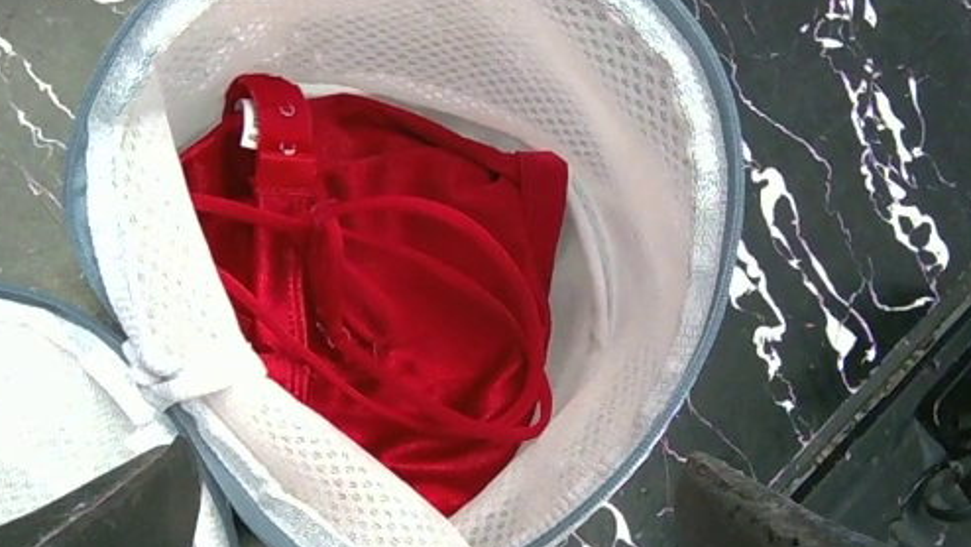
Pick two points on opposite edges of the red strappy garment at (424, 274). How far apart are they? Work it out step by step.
Actual size ~ 12.7 cm
Edge pixels: (225, 117), (547, 372)
Size in pixels = sqrt((547 - 225)**2 + (372 - 117)**2) = 411 px
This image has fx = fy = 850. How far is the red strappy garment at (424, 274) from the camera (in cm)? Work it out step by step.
Distance from the camera = focal length * actual size / size in pixels = 850 * 12.7 / 411 = 26.3 cm
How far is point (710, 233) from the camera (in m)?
0.20
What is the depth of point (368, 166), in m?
0.26
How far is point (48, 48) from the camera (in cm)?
28.6
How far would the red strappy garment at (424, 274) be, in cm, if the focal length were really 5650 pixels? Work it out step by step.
Distance from the camera = focal length * actual size / size in pixels = 5650 * 12.7 / 411 = 174.6 cm
